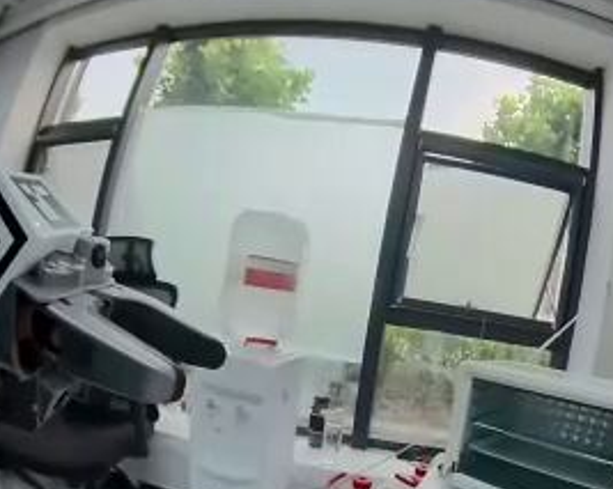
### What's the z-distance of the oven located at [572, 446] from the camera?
about 0.42 meters

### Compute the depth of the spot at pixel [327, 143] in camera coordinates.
about 1.91 meters

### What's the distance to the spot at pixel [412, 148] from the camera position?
about 1.67 meters

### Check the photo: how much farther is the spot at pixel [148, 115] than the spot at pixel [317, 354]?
about 0.66 meters

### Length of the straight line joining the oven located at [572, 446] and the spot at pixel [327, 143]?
about 1.77 meters

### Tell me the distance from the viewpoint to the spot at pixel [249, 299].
about 1.22 meters

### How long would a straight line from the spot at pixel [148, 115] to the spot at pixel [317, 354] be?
about 1.86 meters

